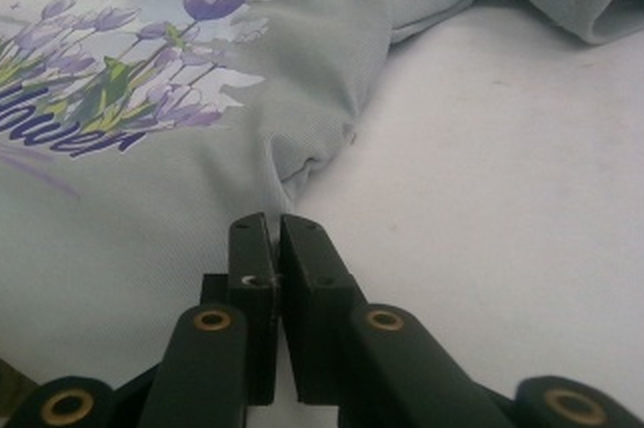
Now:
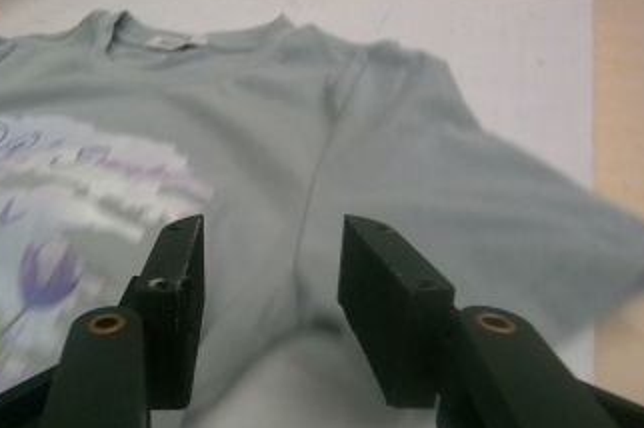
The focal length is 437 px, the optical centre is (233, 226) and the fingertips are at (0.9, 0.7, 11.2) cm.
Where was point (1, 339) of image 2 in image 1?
[181, 37]
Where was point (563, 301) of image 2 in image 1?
out of view
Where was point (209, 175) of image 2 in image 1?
out of view
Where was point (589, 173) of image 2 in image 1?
out of view
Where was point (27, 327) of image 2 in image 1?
[202, 30]
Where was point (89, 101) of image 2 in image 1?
out of view
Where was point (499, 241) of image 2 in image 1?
out of view
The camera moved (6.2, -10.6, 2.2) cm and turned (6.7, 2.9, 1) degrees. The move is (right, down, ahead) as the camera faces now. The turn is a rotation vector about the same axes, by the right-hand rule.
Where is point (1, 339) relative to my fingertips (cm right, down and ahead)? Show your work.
In image 1: (181, 37)
Lens distortion: small
With the camera's turn undone = (181, 37) rotated by (-6.7, -2.9, -1) degrees = (158, 95)
Parallax in y = 95 − 339 = -244 px
Pixels from centre = 95 − 226 = -131 px
Depth = (focal length × move down − pixels from centre × move ahead) ÷ parallax = (437 × (-10.6) − (-131) × 2.2) ÷ (-244) = (-4632.2 − (-288.2)) ÷ (-244) = -4344 ÷ (-244) = 17.8 cm
Right of the camera ≈ -9.6 cm
Down from the camera ≈ 4.6 cm
Offset = (right, down, depth) − fingertips = (-9.6, 4.6, 17.8) − (0.9, 0.7, 11.2) = (-10.5, 3.9, 6.6) cm
Between the fingers? no
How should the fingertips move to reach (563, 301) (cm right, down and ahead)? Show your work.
In image 1: out of view, so can't triangulate
Depth by eye ≈ 14.8 cm
Right of the camera = (x − centre x) × depth ÷ focal length = (563 − 233) × 14.8 ÷ 437 = 11.2 cm
Down from the camera = (y − centre y) × depth ÷ focal length = (301 − 226) × 14.8 ÷ 437 = 2.5 cm
Offset = (right, down, depth) − fingertips = (11.2, 2.5, 14.8) − (0.9, 0.7, 11.2) = (10.3, 1.8, 3.6) cm
Between the fingers? no
